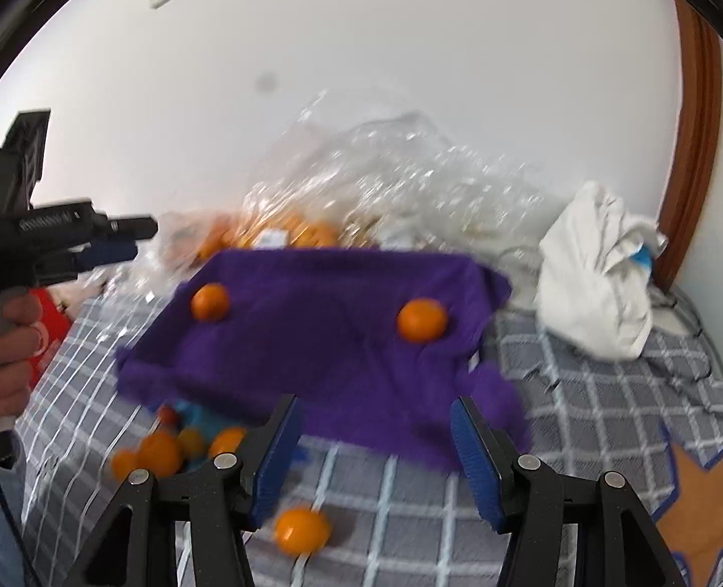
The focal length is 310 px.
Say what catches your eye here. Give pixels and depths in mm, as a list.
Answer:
- bedcover (572,433): 173 mm
- crumpled white cloth (596,280): 216 mm

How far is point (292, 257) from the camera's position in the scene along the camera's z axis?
1.223 ft

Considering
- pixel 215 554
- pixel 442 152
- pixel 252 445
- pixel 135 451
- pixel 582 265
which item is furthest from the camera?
pixel 442 152

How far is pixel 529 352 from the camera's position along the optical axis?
24.6 cm

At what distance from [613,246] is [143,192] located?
0.790m

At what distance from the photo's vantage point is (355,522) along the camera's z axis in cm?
15.8

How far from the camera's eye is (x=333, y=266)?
36.2 cm

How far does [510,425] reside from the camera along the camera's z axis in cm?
17.1

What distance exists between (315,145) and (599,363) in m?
0.444

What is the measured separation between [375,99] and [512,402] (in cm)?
39.6

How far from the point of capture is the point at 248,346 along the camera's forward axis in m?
0.292

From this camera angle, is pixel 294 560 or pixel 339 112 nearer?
pixel 294 560

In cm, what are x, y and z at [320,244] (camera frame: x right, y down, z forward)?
(-5.4, -6.5, 41.0)

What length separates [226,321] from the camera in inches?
12.85

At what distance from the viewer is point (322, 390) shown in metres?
0.243

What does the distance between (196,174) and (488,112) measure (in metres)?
0.487

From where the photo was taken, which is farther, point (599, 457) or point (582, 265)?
point (582, 265)

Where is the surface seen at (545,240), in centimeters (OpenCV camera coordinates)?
(21.6, -6.7, 31.9)
